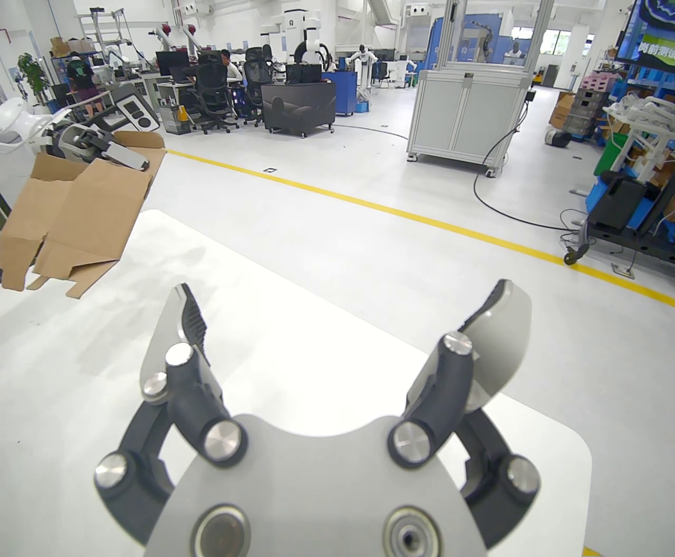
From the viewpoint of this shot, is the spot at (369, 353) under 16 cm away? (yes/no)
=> No
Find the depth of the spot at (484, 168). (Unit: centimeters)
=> Roughly 282.1 cm
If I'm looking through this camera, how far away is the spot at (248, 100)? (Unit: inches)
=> Roughly 112.5 in
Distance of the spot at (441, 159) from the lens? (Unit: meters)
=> Roughly 3.000 m
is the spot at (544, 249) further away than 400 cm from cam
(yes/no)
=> No
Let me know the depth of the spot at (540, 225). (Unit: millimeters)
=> Roughly 1861 mm
